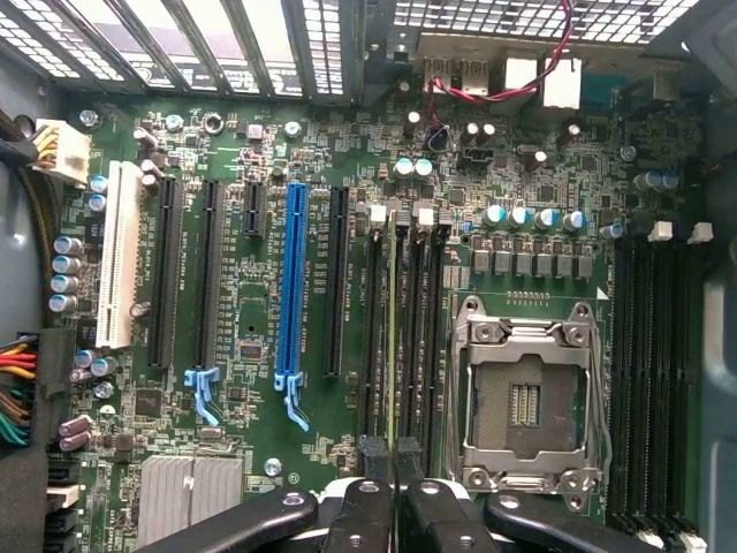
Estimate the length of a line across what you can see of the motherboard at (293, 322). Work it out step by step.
Actual span ~ 31.8 cm
Edges: (59, 324), (697, 319)
Span in the image = sqrt((697 - 59)**2 + (324 - 319)**2) = 638 px
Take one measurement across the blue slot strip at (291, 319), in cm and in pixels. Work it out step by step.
Actual span ~ 10.9 cm
Edges: (291, 183), (291, 418)
Span in the image = 418 - 183 = 235 px
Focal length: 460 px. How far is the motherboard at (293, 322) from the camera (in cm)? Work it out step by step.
Distance = focal length * actual span / span in the image = 460 * 31.8 / 638 = 22.9 cm
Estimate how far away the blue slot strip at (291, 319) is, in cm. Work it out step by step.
Distance = focal length * actual span / span in the image = 460 * 10.9 / 235 = 21.3 cm
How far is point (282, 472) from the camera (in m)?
0.219
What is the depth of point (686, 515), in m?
0.221
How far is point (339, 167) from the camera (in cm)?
22.7
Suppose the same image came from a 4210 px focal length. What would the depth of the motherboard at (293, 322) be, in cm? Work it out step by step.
Distance = focal length * actual span / span in the image = 4210 * 31.8 / 638 = 209.8 cm
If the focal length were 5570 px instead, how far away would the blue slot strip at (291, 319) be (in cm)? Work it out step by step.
Distance = focal length * actual span / span in the image = 5570 * 10.9 / 235 = 258.4 cm
